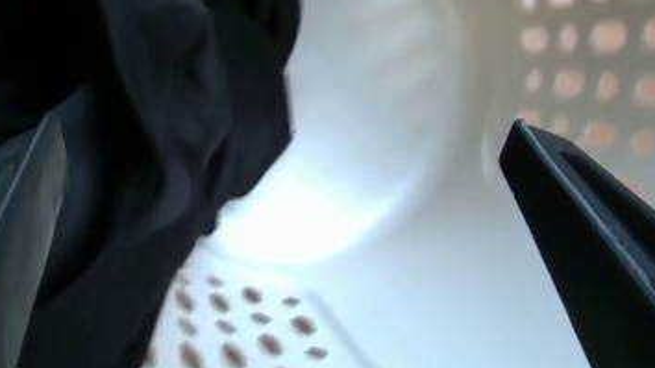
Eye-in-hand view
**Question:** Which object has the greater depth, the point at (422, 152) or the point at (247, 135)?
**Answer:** The point at (422, 152) is further.

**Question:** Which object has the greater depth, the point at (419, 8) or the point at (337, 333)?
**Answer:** The point at (419, 8) is further.

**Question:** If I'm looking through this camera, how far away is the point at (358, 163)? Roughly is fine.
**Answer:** That's 50 cm.

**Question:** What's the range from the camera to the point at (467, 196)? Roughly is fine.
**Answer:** About 48 cm.

